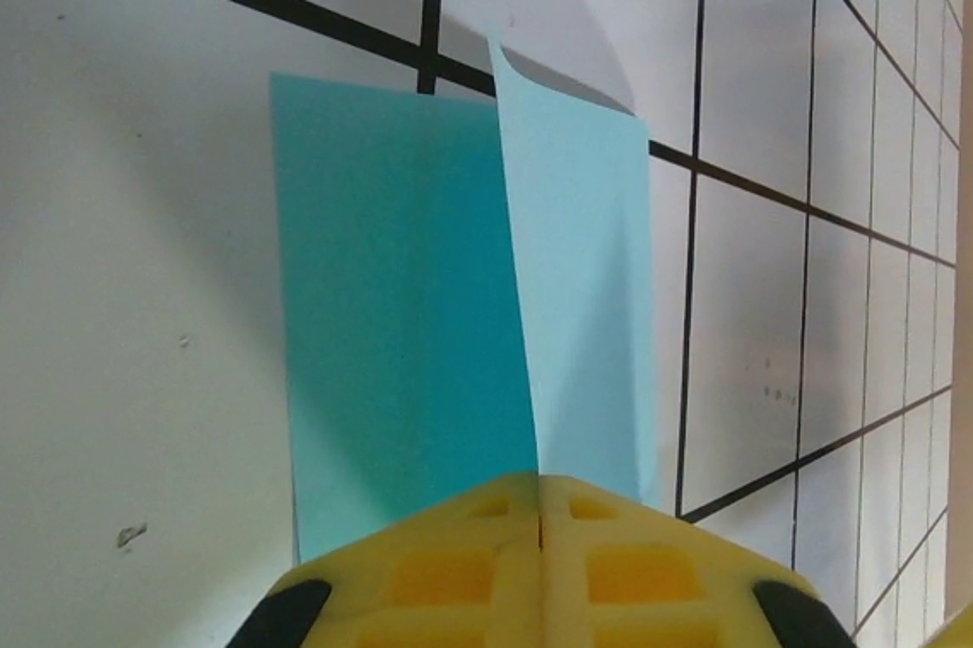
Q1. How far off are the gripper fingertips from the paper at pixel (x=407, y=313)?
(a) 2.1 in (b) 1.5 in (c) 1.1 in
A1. b

